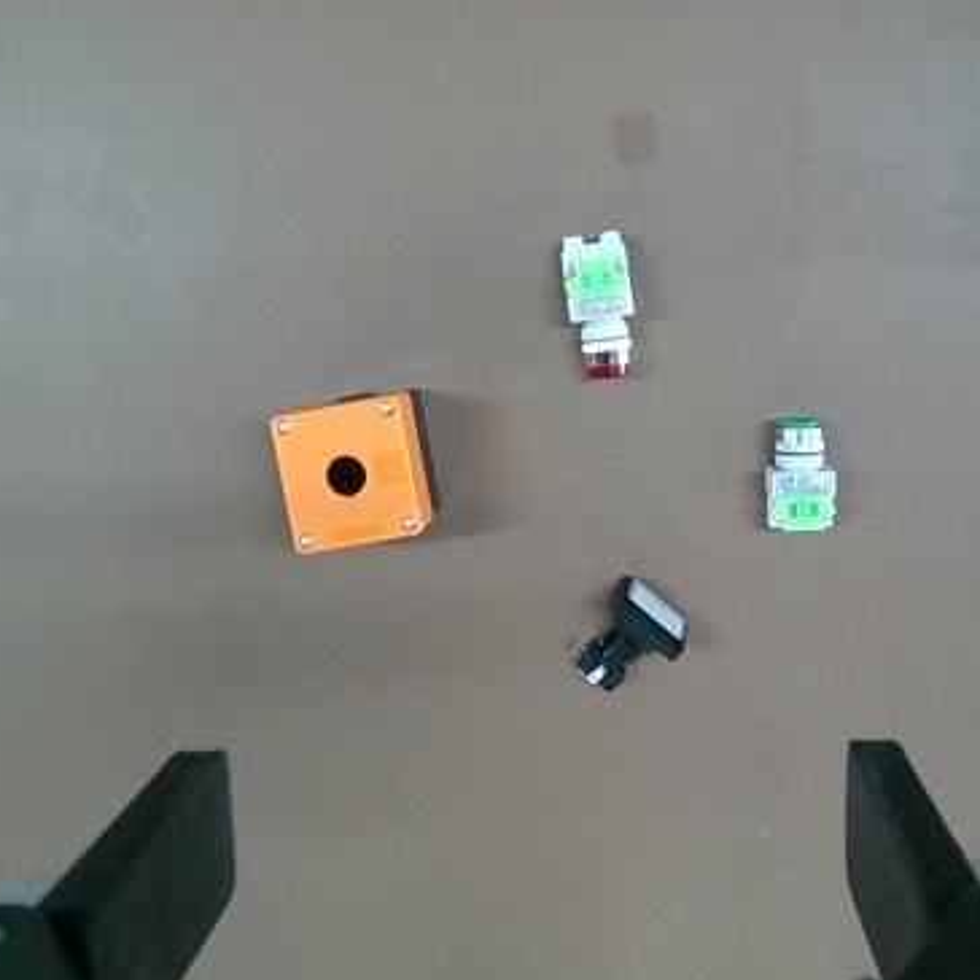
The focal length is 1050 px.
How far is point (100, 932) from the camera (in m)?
0.113
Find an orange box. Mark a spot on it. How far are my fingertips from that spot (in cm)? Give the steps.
Where the fingertips would meet: pixel (546, 769), depth ≈ 16.4 cm
Orange box: pixel (354, 456), depth ≈ 56.1 cm
Ahead = object depth - fingertip depth = 56.1 - 16.4 = 39.7 cm
Right of the fingertips ≈ -12.8 cm
Down from the fingertips ≈ -1.9 cm
Total distance = √(ahead² + right² + down²) = √(39.7² + (-12.8)² + (-1.9)²) = 41.8 cm
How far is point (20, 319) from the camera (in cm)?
61.8
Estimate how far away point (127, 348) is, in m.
0.620
